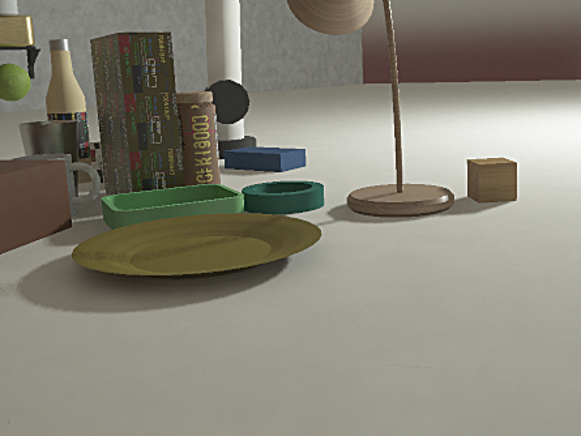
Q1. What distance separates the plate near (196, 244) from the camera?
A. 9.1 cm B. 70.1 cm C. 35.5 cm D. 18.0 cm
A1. B

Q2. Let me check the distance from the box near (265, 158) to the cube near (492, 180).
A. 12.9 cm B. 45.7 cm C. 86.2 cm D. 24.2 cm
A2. B

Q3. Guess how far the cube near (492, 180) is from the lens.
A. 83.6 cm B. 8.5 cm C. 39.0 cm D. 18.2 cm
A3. A

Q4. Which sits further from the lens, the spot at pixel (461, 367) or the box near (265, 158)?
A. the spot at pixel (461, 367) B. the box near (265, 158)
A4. B

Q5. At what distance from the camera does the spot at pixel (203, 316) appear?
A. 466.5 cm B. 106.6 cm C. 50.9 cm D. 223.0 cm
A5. C

